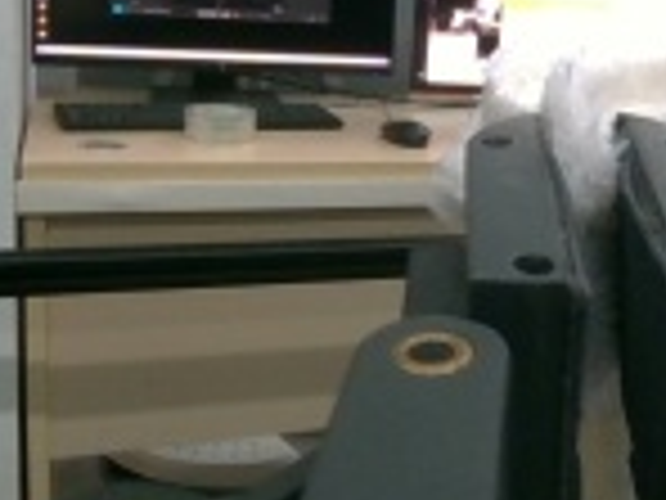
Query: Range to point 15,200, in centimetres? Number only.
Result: 128
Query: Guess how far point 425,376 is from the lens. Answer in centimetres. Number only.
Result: 7
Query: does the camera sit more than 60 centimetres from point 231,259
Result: Yes.
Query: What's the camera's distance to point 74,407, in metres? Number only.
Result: 1.43
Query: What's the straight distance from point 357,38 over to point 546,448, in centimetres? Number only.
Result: 172
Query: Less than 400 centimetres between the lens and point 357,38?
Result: Yes.
